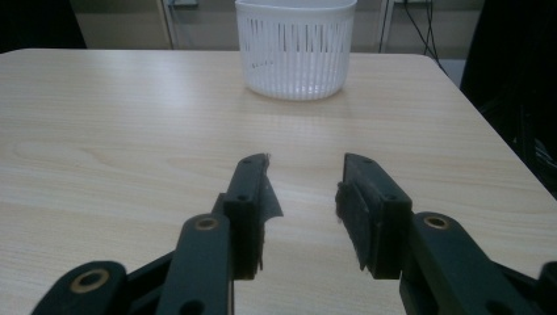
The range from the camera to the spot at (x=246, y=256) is 76 mm.
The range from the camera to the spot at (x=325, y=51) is 301 mm.
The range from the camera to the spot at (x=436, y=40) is 1421 mm.
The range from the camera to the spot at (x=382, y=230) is 74 mm.
